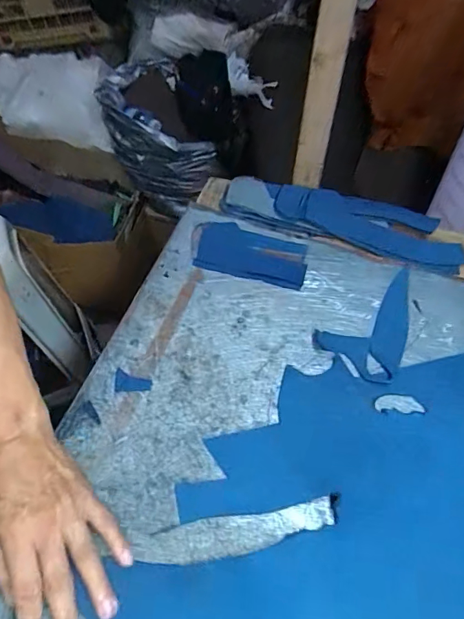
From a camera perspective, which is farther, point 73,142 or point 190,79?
point 73,142

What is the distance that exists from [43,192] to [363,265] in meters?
1.410

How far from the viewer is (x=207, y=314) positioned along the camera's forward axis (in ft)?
1.708

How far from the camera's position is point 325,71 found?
1.691 feet

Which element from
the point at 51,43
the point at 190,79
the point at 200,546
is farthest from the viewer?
the point at 51,43

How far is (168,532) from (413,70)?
124.9cm

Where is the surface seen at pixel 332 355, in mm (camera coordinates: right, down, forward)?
(110, 50, 493)

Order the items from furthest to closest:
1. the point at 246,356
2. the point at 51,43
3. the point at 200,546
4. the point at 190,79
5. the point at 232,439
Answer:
1. the point at 51,43
2. the point at 190,79
3. the point at 246,356
4. the point at 232,439
5. the point at 200,546

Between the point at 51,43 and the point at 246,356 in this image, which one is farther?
the point at 51,43

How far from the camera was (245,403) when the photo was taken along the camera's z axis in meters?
0.458

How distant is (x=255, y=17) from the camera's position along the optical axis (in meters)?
1.334

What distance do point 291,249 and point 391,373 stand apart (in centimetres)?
19.8

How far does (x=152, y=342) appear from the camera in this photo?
49.6cm

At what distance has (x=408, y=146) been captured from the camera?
123.9cm

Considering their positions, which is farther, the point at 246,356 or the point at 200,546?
the point at 246,356

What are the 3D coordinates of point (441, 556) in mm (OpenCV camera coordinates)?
(176, 209, 378)

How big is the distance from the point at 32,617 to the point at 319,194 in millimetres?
546

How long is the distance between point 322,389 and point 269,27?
4.151 feet

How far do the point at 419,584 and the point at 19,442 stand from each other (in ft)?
1.141

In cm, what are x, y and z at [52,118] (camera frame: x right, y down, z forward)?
(-65.7, -69.7, 163.7)

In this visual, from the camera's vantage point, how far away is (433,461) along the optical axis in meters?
0.426

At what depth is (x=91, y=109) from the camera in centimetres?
152.8

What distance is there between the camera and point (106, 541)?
0.365 metres
